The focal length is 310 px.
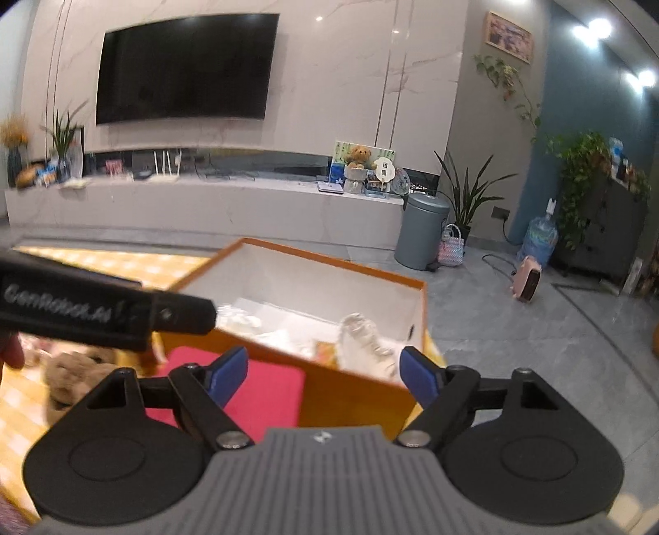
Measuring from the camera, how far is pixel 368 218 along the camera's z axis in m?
1.805

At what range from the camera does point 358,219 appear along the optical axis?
5.926 ft

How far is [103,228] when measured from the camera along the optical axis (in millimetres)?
1683

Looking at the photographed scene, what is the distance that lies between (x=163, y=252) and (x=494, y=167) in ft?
7.443

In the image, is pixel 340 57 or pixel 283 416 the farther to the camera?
pixel 340 57

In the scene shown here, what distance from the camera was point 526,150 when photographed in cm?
184.4

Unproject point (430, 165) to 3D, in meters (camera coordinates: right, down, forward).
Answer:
(0.716, -0.772, 1.917)

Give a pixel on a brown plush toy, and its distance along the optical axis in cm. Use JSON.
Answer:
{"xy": [70, 379], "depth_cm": 24.8}

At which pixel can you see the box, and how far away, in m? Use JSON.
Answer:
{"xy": [330, 395], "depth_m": 0.274}

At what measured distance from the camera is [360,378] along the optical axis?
25.6 cm

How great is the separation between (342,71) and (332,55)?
0.411 ft

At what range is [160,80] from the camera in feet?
4.605

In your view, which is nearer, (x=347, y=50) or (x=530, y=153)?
(x=347, y=50)

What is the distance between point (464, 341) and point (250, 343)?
113.0cm

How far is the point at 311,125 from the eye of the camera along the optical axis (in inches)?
68.93

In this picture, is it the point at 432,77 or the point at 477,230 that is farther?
the point at 477,230

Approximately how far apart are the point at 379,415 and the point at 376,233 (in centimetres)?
165.4

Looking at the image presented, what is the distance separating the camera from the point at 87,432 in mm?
49

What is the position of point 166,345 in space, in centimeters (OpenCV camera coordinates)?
(-18.9, 7.9, 32.7)
